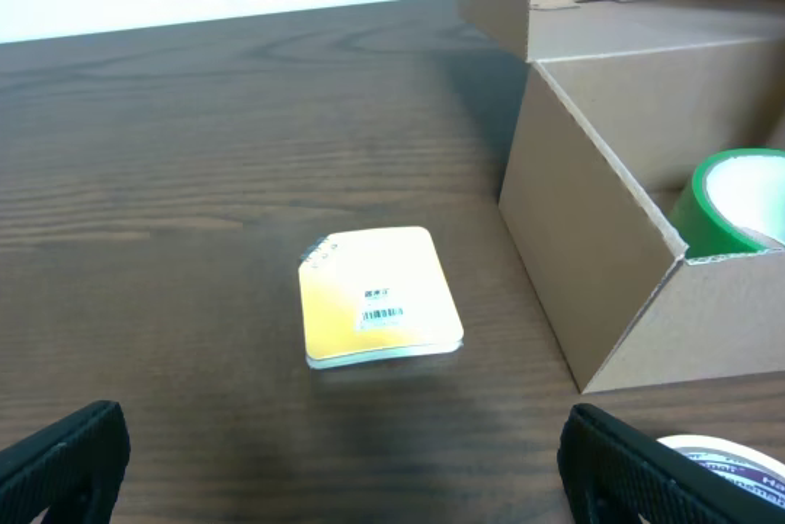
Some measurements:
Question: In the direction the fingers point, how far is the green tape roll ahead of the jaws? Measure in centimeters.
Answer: 13.5

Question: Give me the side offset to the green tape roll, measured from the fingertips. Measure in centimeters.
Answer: right: 17.6

